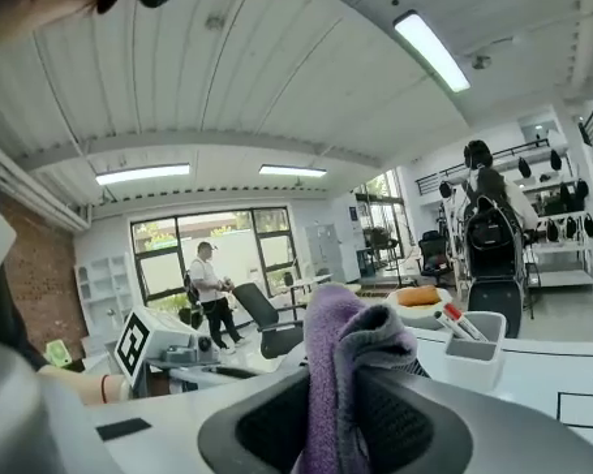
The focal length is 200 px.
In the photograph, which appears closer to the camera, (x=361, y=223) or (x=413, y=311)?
(x=413, y=311)

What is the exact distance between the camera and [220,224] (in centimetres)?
440.4

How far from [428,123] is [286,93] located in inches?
87.08

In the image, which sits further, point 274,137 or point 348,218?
point 348,218

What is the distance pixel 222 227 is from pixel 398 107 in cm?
395.5

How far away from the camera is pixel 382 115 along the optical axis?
7.961 feet

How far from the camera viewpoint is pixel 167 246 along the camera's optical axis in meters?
3.84

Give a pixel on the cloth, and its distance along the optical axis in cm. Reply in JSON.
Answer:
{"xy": [334, 418], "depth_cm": 7.1}

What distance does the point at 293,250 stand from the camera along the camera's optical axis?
4986mm

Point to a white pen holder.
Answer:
(477, 356)

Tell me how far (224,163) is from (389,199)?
3.98m

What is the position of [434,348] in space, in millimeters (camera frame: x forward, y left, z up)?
(337, -317, -257)

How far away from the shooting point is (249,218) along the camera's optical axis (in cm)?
470.7

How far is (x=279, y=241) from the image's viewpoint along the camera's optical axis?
4.92 m

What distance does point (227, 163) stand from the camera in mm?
3262

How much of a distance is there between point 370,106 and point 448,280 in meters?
2.96

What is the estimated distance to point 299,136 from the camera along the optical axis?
285.6cm

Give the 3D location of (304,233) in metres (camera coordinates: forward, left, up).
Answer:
(4.602, -0.178, 0.078)
